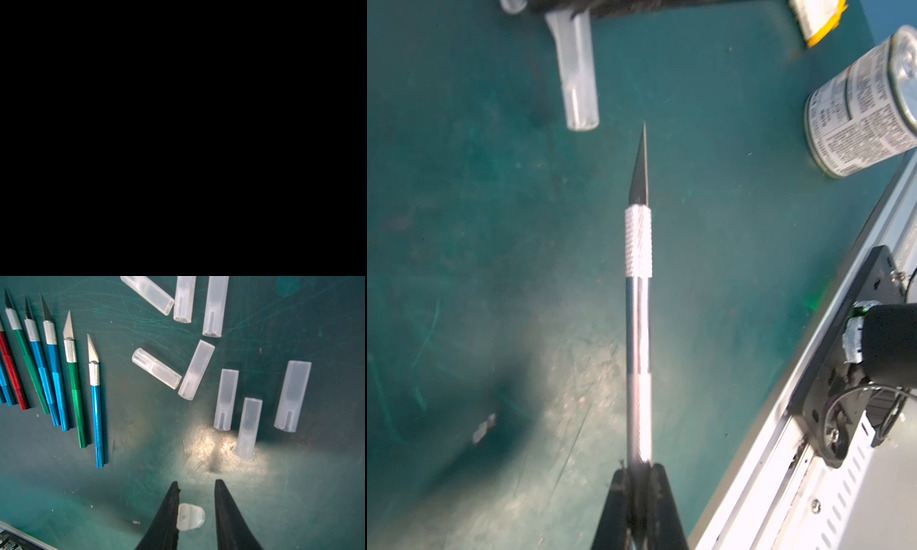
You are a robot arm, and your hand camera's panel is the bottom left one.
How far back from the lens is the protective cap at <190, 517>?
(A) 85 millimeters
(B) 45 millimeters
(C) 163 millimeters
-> (C) 163 millimeters
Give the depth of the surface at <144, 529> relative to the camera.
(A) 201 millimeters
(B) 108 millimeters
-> (A) 201 millimeters
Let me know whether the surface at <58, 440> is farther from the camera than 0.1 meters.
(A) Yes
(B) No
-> (A) Yes
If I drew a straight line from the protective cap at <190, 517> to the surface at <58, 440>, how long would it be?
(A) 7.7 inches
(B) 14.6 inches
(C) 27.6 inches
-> (A) 7.7 inches
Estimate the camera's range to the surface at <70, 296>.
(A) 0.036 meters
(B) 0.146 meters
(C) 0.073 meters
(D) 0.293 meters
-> (B) 0.146 meters
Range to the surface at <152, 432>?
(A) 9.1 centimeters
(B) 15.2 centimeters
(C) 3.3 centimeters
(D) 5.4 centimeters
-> (B) 15.2 centimeters
